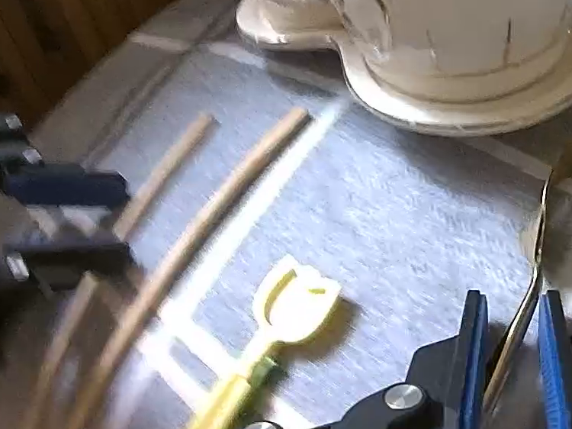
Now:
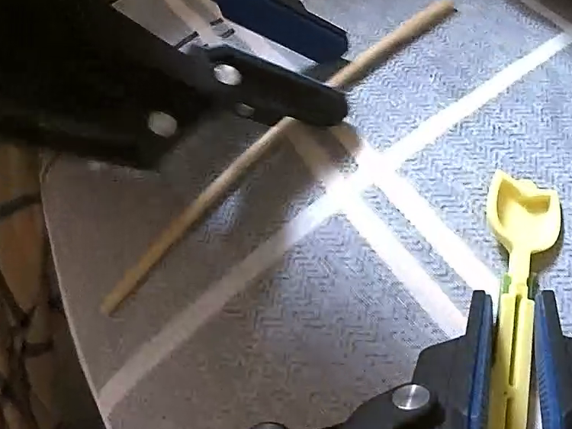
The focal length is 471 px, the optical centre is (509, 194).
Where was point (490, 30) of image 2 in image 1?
[264, 126]
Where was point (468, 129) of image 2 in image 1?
[247, 251]
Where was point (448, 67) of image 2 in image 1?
[224, 185]
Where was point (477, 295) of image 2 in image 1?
out of view
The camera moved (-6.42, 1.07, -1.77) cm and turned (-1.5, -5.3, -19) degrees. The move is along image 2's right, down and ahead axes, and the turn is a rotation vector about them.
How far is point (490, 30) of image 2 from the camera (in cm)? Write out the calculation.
Match in image 1: (264, 126)
Lens distortion: too large to triangulate
Depth by eye ≈ 20.6 cm
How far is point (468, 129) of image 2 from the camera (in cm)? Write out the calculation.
Match in image 1: (247, 251)
Lens distortion: too large to triangulate
Depth by eye ≈ 17.1 cm
